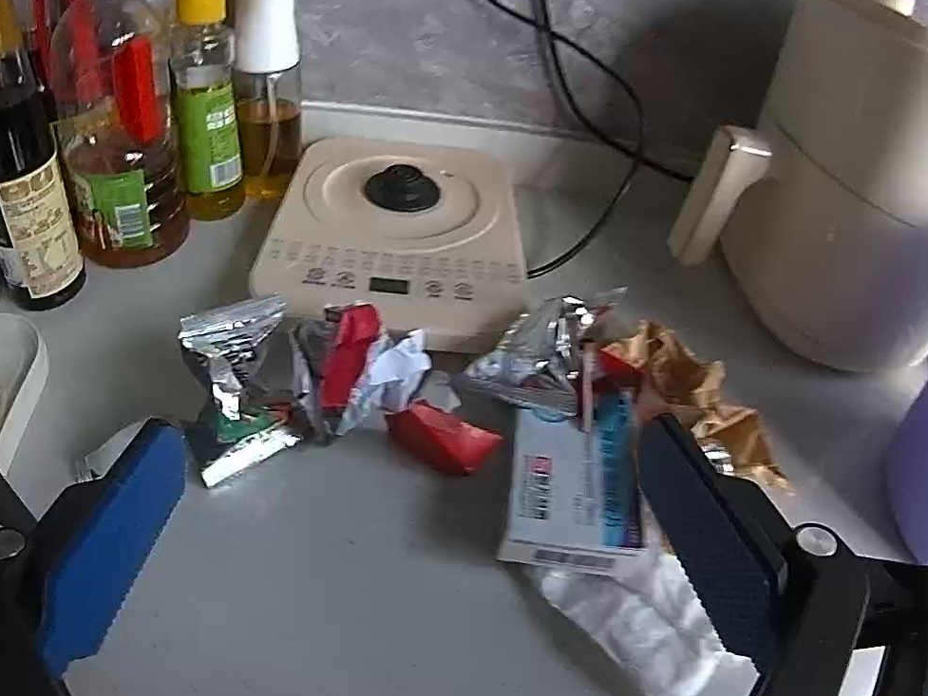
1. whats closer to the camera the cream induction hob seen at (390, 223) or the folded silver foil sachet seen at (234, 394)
folded silver foil sachet
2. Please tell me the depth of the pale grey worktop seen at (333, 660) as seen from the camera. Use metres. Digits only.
0.198
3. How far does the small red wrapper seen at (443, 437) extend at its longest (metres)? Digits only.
0.054
